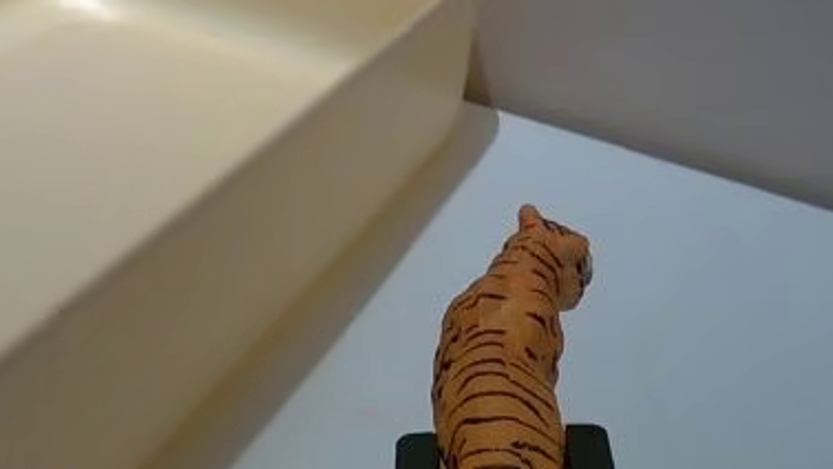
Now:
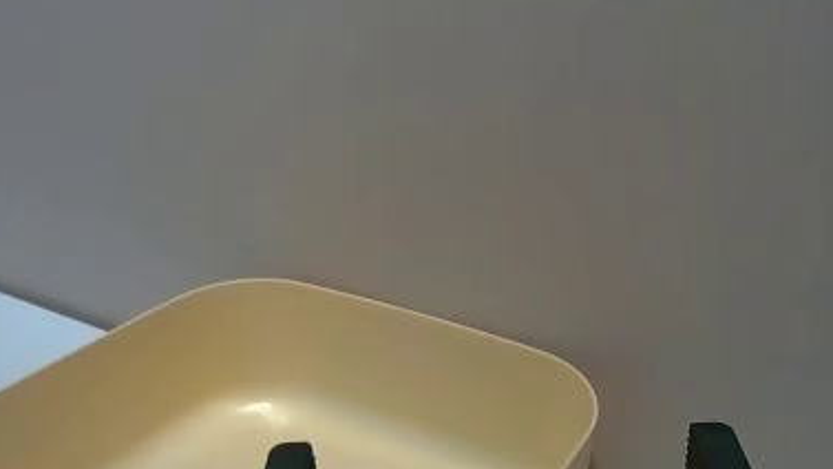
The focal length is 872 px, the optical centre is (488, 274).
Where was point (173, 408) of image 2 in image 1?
out of view
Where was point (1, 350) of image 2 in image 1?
out of view
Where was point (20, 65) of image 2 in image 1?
out of view
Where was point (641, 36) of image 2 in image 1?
out of view
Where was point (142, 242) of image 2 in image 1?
out of view
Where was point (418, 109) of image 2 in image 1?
out of view
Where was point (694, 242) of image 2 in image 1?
out of view
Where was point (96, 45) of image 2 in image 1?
out of view
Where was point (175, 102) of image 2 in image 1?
out of view
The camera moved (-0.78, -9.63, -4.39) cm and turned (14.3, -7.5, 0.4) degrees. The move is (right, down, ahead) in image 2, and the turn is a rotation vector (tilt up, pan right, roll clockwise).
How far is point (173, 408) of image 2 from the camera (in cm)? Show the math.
Same point in image 1: out of view, so can't triangulate
Estimated depth ~ 47.8 cm
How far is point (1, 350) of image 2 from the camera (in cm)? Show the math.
Same point in image 1: out of view, so can't triangulate
Estimated depth ~ 56.2 cm
